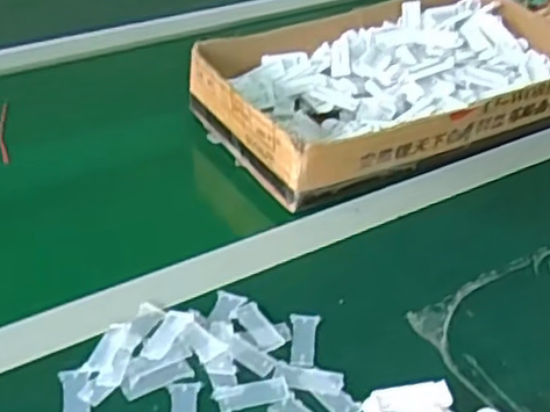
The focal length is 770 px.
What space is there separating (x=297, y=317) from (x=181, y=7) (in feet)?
2.095

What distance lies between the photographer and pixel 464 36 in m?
0.910

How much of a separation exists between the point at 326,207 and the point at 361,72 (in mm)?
217

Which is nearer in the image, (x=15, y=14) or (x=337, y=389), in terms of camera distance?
(x=337, y=389)

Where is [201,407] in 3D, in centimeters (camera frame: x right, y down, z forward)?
(-4.9, 13.6, 51.9)

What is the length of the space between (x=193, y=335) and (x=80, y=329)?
83 mm

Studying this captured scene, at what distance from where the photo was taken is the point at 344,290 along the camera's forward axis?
0.616 meters

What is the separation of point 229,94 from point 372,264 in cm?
22.0

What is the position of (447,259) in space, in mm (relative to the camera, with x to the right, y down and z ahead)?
(147, 46, 654)

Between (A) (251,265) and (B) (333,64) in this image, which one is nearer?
(A) (251,265)

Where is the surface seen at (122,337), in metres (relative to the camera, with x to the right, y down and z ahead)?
(-0.110, 0.095, 0.560)

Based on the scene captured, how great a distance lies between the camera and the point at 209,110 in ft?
2.581

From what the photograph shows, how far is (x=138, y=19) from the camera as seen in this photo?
1077 millimetres

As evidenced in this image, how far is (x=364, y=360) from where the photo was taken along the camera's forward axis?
0.556m

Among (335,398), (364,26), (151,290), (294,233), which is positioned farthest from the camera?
(364,26)

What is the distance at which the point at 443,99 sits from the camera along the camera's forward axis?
80.6 cm

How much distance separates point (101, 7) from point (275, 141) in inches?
20.50

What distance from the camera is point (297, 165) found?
675 mm

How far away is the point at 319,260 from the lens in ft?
2.112

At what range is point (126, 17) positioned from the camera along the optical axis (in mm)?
1083

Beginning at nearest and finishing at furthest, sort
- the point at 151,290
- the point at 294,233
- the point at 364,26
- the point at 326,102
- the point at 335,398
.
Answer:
the point at 335,398, the point at 151,290, the point at 294,233, the point at 326,102, the point at 364,26

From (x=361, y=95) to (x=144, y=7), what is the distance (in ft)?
1.373

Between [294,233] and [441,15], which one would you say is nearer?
[294,233]
